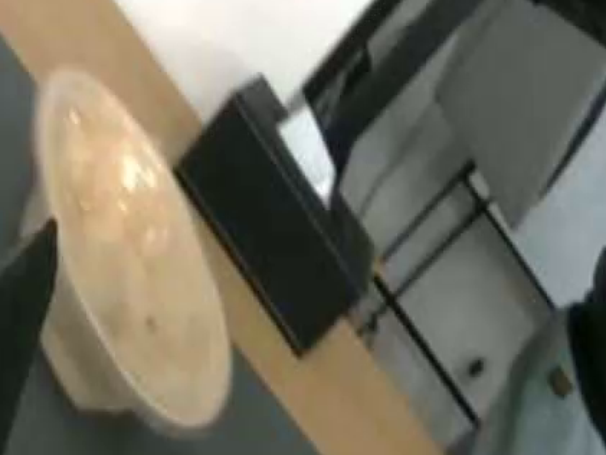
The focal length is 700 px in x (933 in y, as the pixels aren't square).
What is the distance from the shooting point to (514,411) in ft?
4.800

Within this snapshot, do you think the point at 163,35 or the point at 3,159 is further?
the point at 163,35

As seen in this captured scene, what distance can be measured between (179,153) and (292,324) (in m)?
0.182

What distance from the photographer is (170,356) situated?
0.447 meters

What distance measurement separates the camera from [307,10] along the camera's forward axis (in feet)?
2.670

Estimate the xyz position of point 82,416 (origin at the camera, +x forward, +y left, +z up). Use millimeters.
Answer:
(412, 133, -85)

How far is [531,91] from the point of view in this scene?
6.556 ft

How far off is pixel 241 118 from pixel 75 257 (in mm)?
258

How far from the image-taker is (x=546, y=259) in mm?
2976

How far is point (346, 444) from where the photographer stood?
69.7 centimetres

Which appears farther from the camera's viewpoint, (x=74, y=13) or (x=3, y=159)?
(x=74, y=13)

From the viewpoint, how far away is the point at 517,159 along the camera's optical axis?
202.3cm

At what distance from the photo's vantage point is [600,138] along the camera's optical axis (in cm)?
284.1

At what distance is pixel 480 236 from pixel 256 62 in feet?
8.379

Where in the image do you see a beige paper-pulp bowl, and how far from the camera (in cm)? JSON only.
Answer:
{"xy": [134, 252], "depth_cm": 48.7}

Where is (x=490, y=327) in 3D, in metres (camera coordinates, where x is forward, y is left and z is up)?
(3.327, -0.880, -0.354)

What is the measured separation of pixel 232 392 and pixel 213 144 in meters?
0.200
